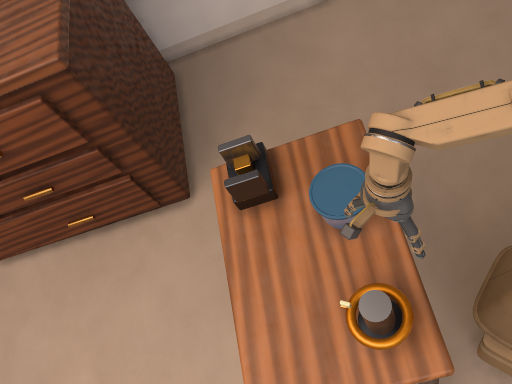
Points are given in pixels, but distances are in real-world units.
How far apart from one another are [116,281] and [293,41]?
1.416 meters

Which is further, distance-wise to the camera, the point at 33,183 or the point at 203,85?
the point at 203,85

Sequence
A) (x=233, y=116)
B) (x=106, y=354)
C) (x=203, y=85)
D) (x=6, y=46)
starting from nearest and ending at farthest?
1. (x=6, y=46)
2. (x=106, y=354)
3. (x=233, y=116)
4. (x=203, y=85)

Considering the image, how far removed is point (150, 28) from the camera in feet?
7.937

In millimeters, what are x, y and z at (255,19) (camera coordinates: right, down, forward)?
(-3, -884, 2488)

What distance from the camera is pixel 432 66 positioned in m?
2.098

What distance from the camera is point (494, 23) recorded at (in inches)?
82.60

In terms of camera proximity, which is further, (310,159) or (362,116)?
(362,116)

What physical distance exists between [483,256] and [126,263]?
4.697ft

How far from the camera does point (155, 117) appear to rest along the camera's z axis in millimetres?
2048

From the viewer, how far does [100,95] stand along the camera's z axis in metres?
1.595

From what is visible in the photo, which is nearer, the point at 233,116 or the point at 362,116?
the point at 362,116

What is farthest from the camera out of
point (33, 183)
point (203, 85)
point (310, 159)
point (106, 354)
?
point (203, 85)

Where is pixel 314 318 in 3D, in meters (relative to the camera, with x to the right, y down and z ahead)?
(0.119, 0.258, 0.991)

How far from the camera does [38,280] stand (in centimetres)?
223.6

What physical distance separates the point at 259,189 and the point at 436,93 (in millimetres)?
1281

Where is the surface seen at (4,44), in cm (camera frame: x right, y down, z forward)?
(-76.2, -44.7, 147.0)

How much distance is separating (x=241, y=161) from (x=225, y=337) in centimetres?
97.0

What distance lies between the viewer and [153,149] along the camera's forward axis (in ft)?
6.261

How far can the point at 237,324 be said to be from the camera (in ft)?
3.395

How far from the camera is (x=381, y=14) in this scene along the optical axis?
7.591ft

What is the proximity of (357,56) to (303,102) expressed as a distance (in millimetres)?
333

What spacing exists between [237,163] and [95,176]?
36.92 inches
